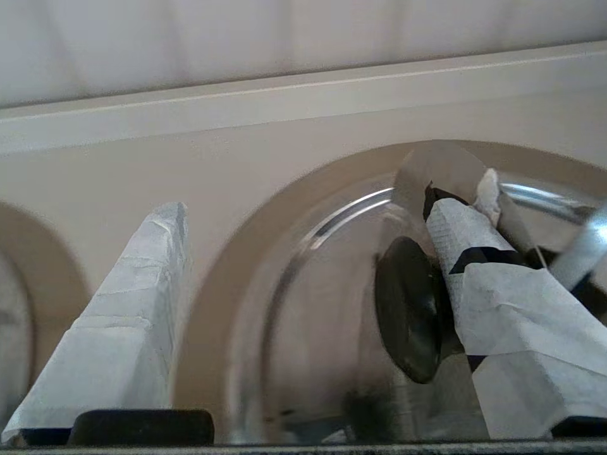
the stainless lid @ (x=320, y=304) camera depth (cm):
17.6
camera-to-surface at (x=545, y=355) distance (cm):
7.1
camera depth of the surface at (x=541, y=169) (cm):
21.5
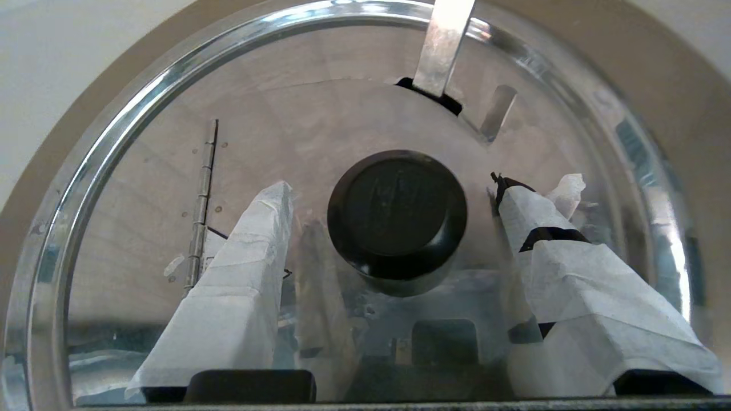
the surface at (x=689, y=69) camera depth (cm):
13.7
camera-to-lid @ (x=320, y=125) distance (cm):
12.3
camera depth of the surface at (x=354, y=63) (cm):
17.4
